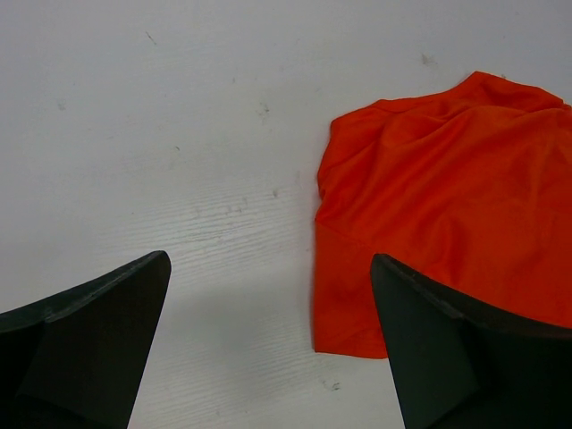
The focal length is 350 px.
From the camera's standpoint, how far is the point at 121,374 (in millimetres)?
107

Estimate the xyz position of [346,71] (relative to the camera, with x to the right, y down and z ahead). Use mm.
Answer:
(67, -156, 366)

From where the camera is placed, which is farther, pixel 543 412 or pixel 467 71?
pixel 467 71

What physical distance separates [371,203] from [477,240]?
10.3 cm

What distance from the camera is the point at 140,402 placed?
29.9 centimetres

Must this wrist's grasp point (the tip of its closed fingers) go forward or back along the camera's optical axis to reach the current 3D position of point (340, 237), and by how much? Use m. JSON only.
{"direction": "forward", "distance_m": 0.166}

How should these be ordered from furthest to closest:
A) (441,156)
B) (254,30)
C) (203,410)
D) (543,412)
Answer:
(254,30) → (441,156) → (203,410) → (543,412)

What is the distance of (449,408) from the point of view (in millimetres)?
82

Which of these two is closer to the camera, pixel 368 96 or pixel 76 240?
pixel 76 240

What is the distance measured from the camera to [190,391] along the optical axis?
30.6 cm

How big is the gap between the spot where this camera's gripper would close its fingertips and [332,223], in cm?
17.7

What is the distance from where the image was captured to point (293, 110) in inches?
13.88

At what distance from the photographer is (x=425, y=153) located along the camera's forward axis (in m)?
0.329

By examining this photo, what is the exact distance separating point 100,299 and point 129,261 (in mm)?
235

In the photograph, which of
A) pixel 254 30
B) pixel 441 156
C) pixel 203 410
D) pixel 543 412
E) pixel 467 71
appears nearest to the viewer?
pixel 543 412

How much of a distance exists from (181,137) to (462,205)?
0.891 ft

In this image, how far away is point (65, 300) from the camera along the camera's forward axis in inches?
3.63

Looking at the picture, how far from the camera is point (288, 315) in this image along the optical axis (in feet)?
1.071

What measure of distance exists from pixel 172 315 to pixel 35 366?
25.3cm

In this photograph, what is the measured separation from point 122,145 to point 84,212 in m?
0.070

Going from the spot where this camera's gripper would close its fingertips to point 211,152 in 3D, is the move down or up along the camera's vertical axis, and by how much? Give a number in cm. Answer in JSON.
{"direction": "up", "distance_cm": 8.2}

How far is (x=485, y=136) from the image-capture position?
334 mm

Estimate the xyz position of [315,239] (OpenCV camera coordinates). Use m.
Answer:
(0.032, 0.018, 0.338)

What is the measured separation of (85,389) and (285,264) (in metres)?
0.250

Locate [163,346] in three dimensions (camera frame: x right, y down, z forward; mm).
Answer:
(-106, 112, 308)

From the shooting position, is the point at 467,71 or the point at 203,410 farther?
the point at 467,71

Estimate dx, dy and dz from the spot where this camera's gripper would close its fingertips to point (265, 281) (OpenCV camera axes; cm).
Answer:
(-1.0, 4.1, 17.8)
